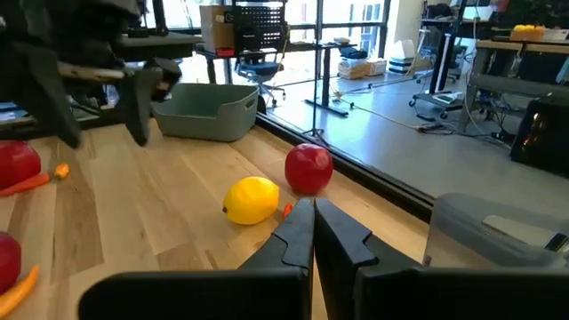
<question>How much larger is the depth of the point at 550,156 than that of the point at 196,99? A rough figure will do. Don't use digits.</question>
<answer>one hundred fifty-eight centimetres</answer>
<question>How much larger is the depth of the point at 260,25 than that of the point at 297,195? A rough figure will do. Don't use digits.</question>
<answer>two hundred centimetres</answer>
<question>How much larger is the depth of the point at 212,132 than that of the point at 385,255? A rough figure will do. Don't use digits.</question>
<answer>forty-seven centimetres</answer>
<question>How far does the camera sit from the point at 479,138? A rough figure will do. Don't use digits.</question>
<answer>two hundred eighty-three centimetres</answer>
